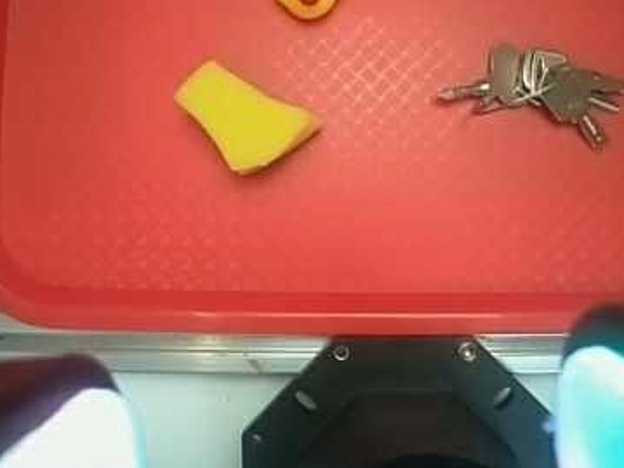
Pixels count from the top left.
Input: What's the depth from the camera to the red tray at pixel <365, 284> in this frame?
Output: Around 28.2 cm.
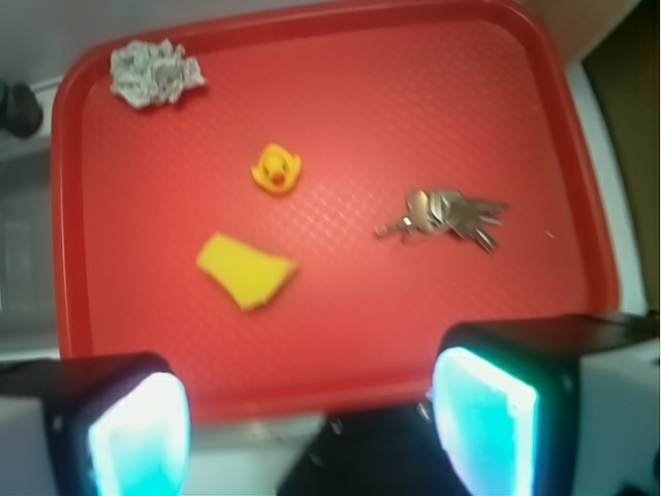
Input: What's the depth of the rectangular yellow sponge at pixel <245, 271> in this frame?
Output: Around 22.4 cm.
